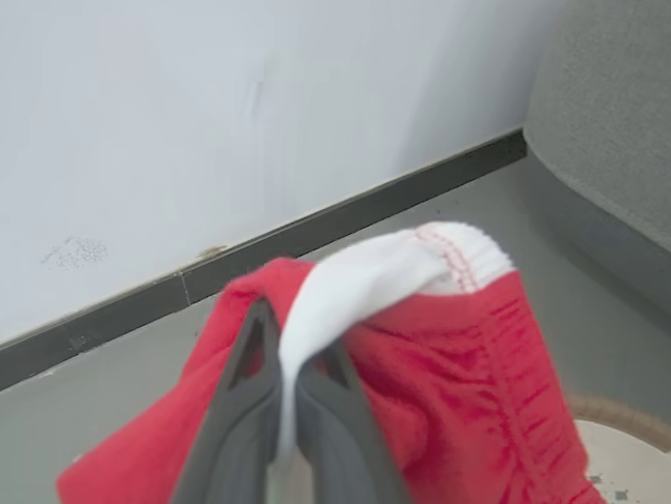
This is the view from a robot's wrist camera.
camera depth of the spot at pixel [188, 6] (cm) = 30
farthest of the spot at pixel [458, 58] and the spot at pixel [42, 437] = spot at pixel [458, 58]
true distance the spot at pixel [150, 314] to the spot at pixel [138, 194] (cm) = 12
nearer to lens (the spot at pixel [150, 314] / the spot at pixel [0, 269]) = spot at pixel [0, 269]
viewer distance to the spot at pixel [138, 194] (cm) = 36
